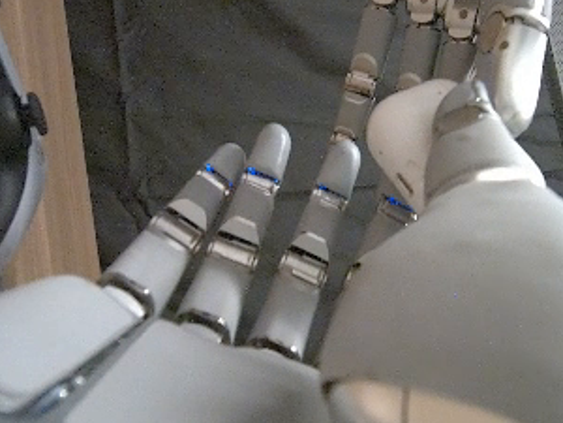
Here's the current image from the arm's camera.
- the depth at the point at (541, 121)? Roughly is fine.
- 748 millimeters
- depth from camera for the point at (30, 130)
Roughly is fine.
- 201 millimeters
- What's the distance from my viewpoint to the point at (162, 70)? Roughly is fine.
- 599 millimeters
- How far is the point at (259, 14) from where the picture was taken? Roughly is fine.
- 660 millimeters
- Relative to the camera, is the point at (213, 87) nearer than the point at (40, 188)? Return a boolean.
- false
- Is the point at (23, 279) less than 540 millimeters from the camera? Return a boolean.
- true
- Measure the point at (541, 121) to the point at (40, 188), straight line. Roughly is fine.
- 809 millimeters
